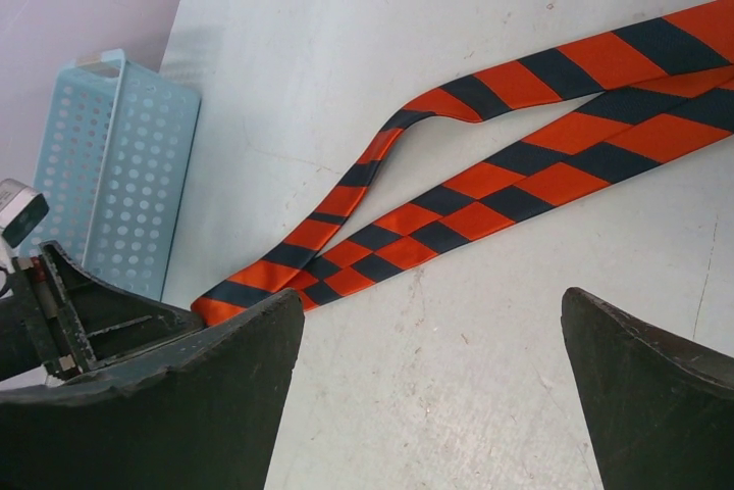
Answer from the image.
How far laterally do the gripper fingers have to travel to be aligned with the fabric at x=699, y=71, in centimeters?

right 13.4 centimeters

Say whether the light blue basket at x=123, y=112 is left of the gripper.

yep

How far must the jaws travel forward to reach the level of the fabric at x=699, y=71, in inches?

about 4.8 inches

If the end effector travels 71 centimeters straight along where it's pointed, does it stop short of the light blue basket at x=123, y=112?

nope

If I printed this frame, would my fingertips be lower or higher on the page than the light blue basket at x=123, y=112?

lower

